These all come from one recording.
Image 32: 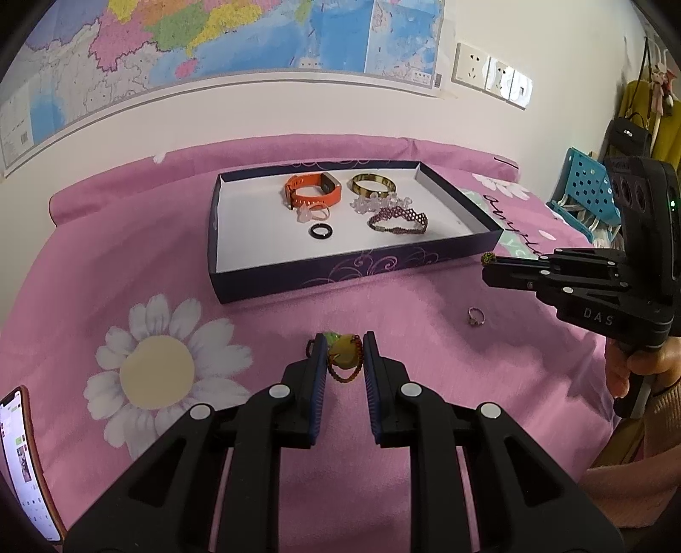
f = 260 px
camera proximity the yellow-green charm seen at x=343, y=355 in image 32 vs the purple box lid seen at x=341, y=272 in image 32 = The yellow-green charm
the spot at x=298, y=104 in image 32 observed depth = 34.2 cm
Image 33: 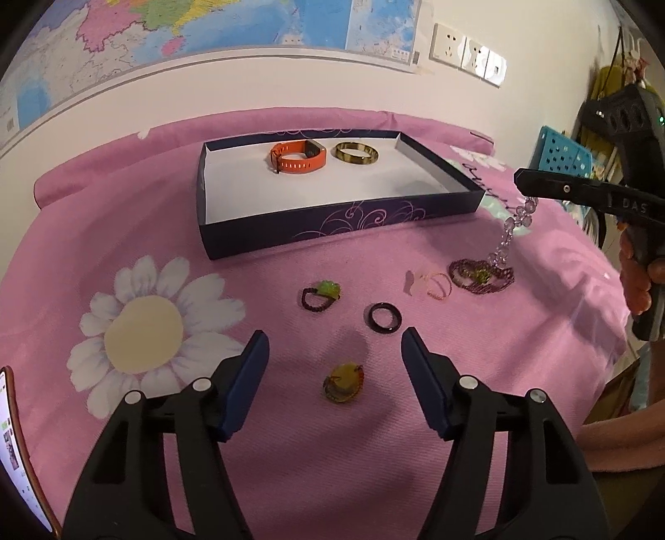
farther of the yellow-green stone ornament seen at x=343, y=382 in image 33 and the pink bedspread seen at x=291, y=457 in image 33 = The yellow-green stone ornament
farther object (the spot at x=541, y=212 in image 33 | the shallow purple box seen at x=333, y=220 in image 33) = The spot at x=541, y=212 in image 33
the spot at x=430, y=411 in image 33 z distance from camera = 7.4 cm
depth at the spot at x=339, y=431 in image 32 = 13.1 cm
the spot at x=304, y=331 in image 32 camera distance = 17.9 cm
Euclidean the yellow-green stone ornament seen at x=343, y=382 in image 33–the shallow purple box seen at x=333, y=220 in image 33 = 12.2 cm
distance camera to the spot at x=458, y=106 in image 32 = 40.6 cm
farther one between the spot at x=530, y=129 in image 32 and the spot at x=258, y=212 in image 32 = The spot at x=530, y=129 in image 32
